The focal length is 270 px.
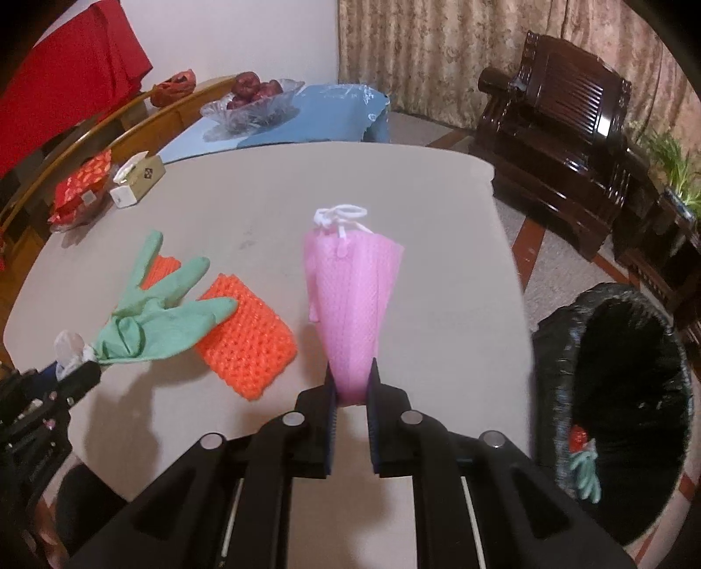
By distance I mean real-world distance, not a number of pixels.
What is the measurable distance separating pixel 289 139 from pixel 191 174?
21.7 cm

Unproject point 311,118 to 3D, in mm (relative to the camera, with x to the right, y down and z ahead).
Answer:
(-96, -439, 547)

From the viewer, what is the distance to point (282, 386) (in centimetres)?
21.6

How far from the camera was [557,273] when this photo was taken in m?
0.884

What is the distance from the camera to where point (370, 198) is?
0.345 m

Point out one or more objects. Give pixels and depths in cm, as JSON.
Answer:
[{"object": "pink pouch", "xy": [351, 298], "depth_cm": 11.0}]

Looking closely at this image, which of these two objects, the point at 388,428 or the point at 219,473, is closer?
the point at 219,473

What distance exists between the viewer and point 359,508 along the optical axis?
15.8 cm

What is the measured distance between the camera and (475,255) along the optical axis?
0.285 meters

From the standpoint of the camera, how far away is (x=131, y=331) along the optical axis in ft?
0.485

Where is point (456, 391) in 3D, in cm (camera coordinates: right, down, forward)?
(8.9, 7.8, 20.6)

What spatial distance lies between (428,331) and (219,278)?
202mm

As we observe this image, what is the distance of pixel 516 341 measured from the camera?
22.6cm

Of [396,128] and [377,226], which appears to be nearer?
[377,226]

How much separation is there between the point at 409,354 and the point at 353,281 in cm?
13.8

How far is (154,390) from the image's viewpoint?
21.0 centimetres

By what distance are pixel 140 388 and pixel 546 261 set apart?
4.249 feet
